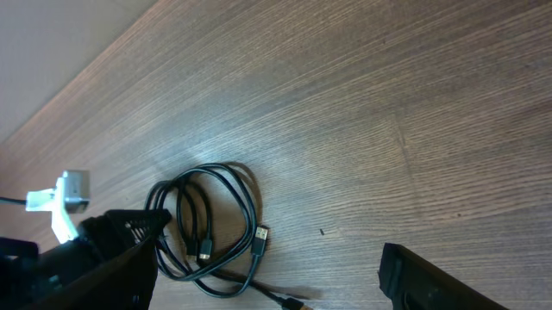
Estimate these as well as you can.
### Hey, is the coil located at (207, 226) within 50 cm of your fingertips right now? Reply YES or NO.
YES.

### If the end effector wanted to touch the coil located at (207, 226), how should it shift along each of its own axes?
8.4 cm to the left, then 15.6 cm down, then 20.9 cm forward.

